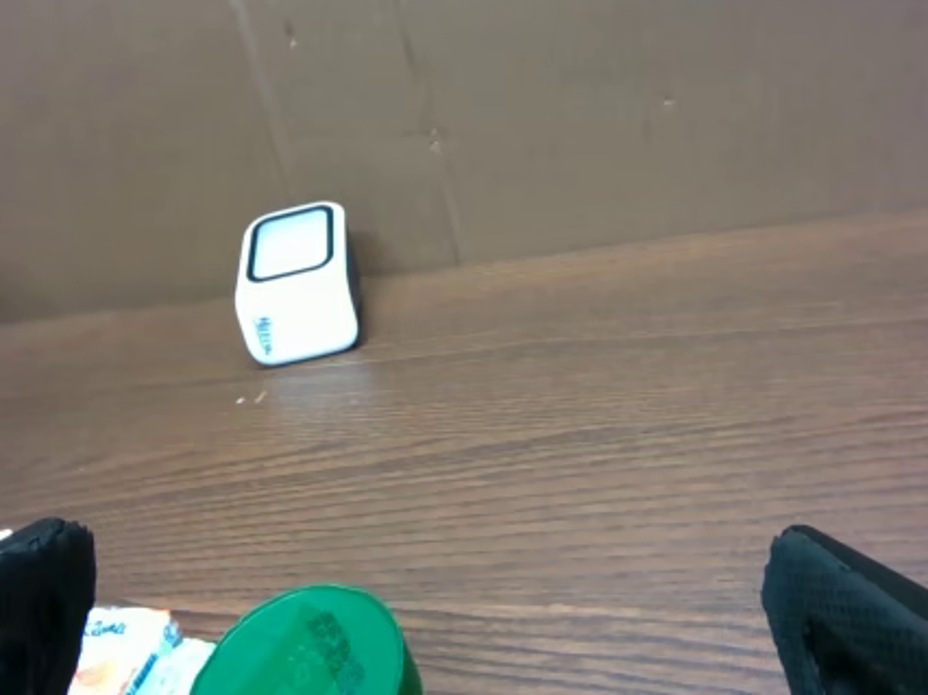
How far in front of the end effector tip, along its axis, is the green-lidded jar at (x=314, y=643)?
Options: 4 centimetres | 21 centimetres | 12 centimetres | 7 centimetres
7 centimetres
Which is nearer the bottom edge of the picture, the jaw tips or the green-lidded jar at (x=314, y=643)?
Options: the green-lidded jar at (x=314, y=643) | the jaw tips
the green-lidded jar at (x=314, y=643)
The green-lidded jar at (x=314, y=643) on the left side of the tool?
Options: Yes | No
Yes
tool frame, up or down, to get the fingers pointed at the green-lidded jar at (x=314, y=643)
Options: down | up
down
